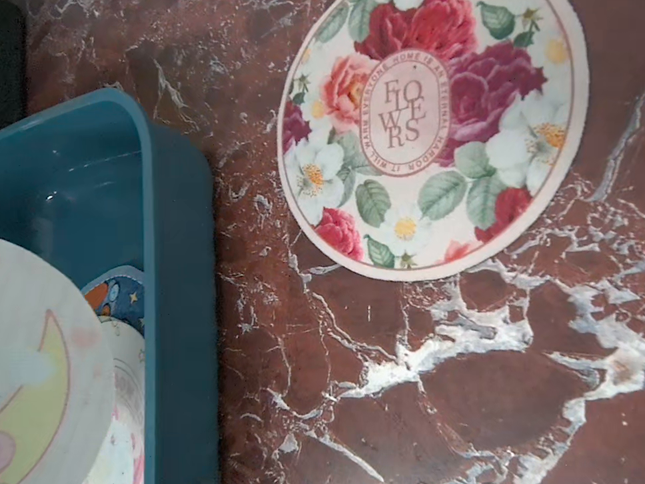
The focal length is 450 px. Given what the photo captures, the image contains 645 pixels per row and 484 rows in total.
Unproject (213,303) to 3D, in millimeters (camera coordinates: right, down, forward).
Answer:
(-72, 38, 301)

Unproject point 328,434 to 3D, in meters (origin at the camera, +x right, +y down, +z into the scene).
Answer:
(0.004, 0.107, 0.265)

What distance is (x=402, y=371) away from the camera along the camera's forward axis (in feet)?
0.804

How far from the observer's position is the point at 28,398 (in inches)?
9.51

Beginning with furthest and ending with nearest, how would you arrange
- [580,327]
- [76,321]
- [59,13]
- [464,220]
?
[59,13]
[76,321]
[464,220]
[580,327]

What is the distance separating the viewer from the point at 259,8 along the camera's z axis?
0.323 m

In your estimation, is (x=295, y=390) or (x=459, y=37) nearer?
(x=459, y=37)

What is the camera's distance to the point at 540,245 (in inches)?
8.47

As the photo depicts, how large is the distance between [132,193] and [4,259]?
13.3cm

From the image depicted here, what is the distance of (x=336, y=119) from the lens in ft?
0.916

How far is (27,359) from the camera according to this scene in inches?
9.56

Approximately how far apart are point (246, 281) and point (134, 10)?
0.253m

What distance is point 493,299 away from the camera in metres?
0.224

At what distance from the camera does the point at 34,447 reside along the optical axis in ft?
0.798

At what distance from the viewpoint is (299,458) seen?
0.898 ft

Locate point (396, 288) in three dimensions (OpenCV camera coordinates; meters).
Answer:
(0.042, 0.024, 0.251)

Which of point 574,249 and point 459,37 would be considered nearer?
point 574,249

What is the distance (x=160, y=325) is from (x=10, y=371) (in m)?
0.077

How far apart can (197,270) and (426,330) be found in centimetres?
14.4

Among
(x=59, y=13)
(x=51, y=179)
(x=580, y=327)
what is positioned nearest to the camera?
(x=580, y=327)

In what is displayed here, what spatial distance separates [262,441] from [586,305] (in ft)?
0.669

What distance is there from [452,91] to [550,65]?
4.8cm

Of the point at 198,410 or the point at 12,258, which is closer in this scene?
the point at 12,258
